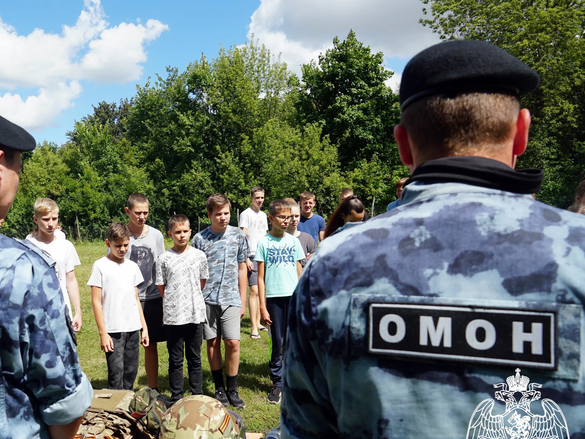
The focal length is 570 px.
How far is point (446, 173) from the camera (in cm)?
173.7
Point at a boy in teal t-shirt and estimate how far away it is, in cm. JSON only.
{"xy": [277, 284], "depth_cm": 481.1}
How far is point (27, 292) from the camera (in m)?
2.110
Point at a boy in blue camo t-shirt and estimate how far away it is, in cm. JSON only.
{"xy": [223, 294], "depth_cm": 467.0}
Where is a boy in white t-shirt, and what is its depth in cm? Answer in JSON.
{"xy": [183, 305], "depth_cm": 444.2}
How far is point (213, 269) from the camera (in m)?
4.713
